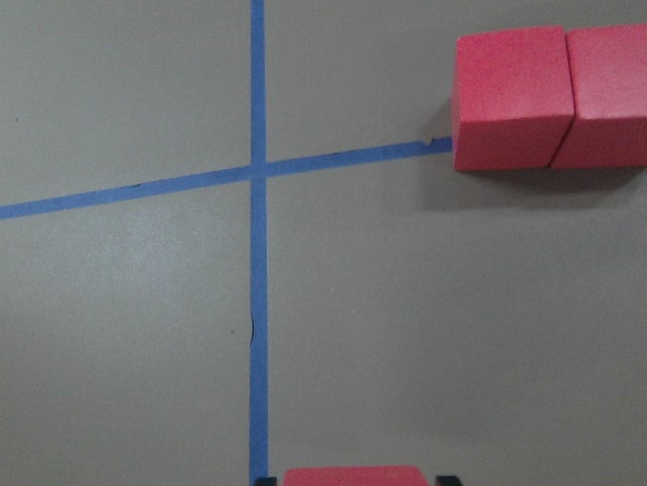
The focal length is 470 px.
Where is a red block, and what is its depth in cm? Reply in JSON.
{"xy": [513, 110], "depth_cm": 21.2}
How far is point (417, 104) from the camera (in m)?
0.284
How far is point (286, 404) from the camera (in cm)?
24.8
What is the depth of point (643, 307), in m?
0.232
